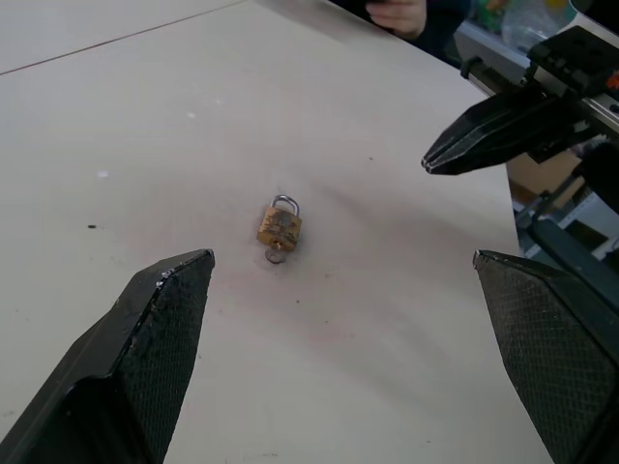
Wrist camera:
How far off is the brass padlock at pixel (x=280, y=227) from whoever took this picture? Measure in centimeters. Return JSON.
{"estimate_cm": 21.9}
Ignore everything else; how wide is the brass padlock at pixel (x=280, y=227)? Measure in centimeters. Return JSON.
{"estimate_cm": 2.2}
